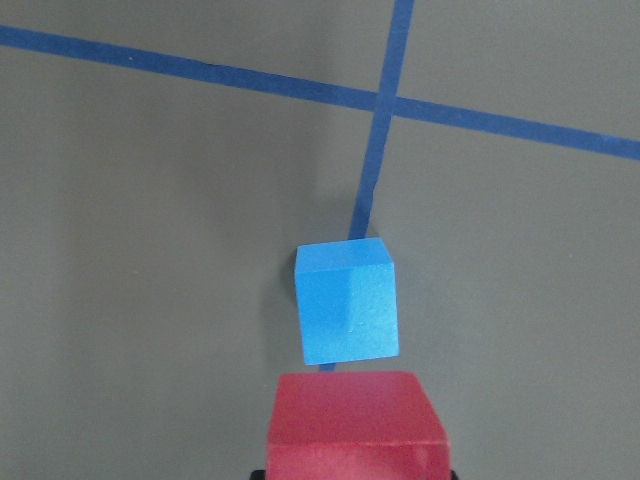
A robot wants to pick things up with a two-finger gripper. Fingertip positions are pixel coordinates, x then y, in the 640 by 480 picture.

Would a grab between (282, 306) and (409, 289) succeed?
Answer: Yes

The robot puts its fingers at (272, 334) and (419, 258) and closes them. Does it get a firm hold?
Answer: Yes

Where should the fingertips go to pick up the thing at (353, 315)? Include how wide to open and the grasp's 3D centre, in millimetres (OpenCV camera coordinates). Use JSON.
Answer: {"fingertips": [[279, 298], [409, 286]], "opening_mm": 67, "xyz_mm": [13, 26, 241]}

